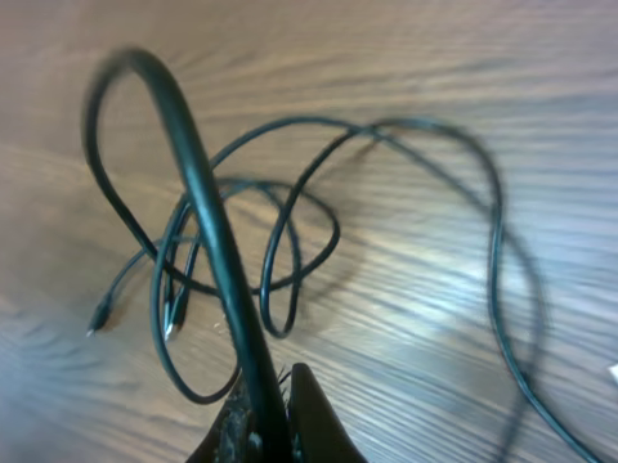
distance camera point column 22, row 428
14.9 in
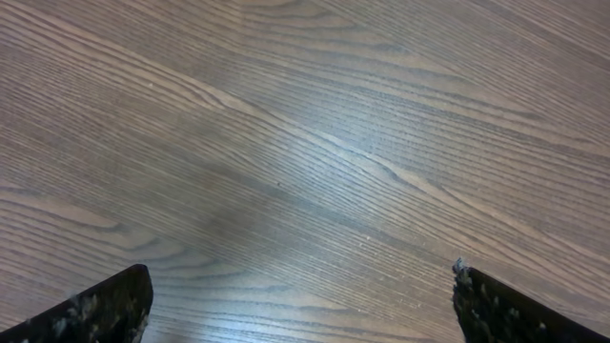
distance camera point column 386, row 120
13.2 in
